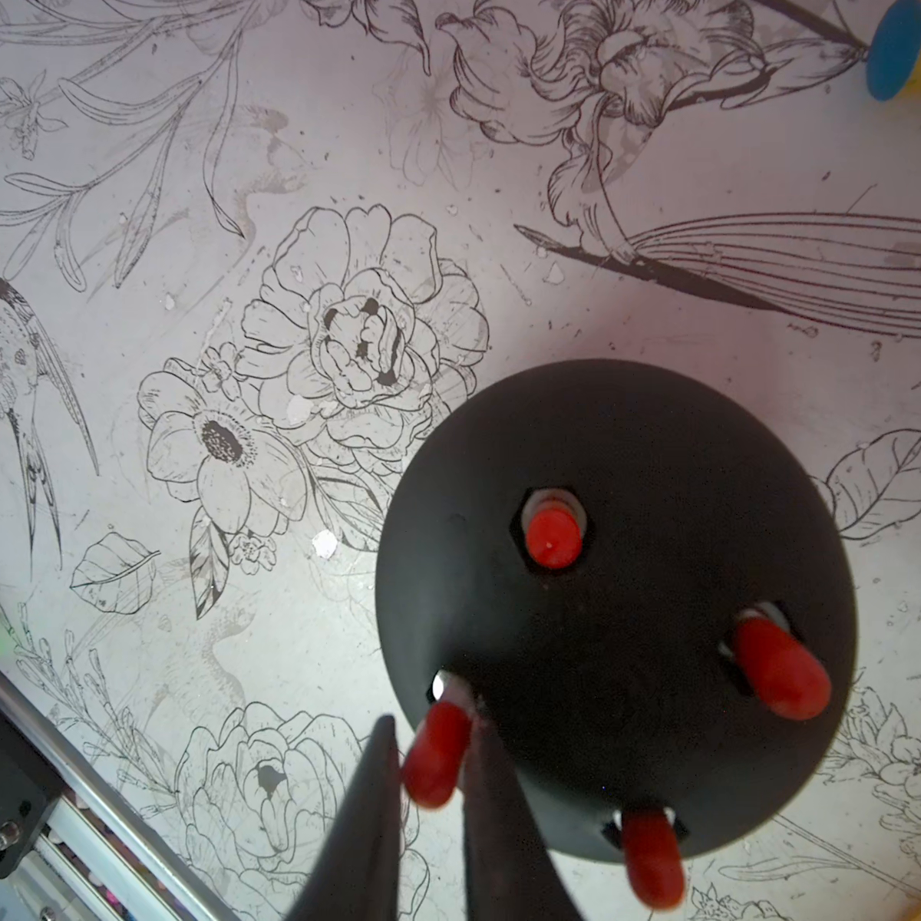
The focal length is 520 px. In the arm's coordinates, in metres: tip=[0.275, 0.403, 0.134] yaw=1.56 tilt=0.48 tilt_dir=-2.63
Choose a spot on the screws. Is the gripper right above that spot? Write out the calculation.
Screws: pixel (443, 684)
Where the gripper would land: (430, 747)
Gap right in the picture: about 0.001 m
Gap up in the picture: about 0.007 m
Picture right, in the arm's axes = (cos(yaw), sin(yaw)) = (cos(1.56), sin(1.56)) = (0.011, 1.000)
Picture up, in the arm's axes = (-sin(yaw), cos(yaw)) = (-1.000, 0.011)
Move = gap right * picture right + gap up * picture up = 0.001 * (0.011, 1.000) + 0.007 * (-1.000, 0.011) = (-0.007, 0.001) m
Target = tip + move = (0.275, 0.403) + (-0.007, 0.001) = (0.268, 0.404) m
Distance to move = sqrt((-0.007)^2 + 0.001^2) = 0.007 m
Lined up (within 0.02 m)? 0.007 < 0.02, so yes
